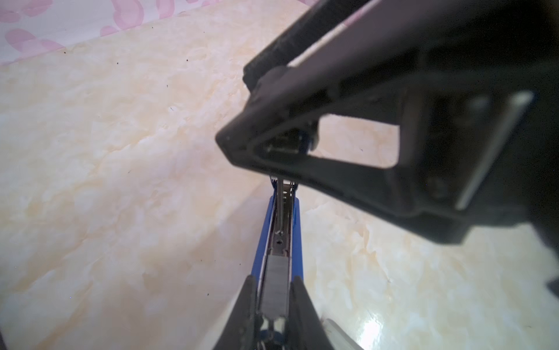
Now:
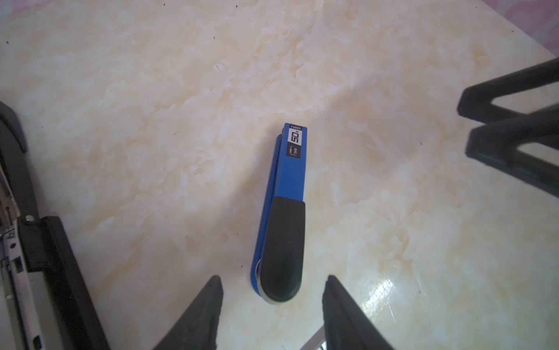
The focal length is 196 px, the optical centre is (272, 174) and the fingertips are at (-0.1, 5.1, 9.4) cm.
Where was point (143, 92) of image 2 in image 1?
[94, 138]
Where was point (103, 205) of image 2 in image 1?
[42, 258]
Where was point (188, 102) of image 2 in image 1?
[142, 142]
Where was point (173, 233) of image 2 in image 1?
[128, 274]
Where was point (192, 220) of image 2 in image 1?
[149, 256]
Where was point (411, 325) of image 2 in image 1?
[388, 317]
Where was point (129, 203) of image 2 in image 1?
[75, 250]
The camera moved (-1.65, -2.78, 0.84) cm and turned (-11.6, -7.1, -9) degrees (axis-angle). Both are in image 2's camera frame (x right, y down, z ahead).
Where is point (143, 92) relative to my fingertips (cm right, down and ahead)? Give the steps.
Match in image 1: (94, 138)
Lens distortion: small, but non-square pixels can throw off triangulation
Depth by eye ~ 23.2 cm
Right of the camera ~ -15.4 cm
Down from the camera ~ -9.0 cm
Offset = (right, down, depth) - fingertips = (-15.4, -9.0, 23.2) - (-0.1, 5.1, 9.4) = (-15.3, -14.1, 13.8) cm
If I closed now, would that point be between the fingertips? no
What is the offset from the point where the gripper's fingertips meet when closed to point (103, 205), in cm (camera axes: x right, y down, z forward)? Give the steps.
Match in image 1: (42, 258)
Lens distortion: small, but non-square pixels can throw off triangulation
Depth by eye ~ 18.9 cm
Right of the camera = (x - centre x) * depth / focal length = (103 - 272) * 18.9 / 196 = -16.3 cm
Down from the camera = (y - centre y) * depth / focal length = (205 - 174) * 18.9 / 196 = 3.0 cm
Offset = (right, down, depth) - fingertips = (-16.3, 3.0, 18.9) - (-0.1, 5.1, 9.4) = (-16.2, -2.1, 9.5) cm
If I closed now, would that point be between the fingertips? no
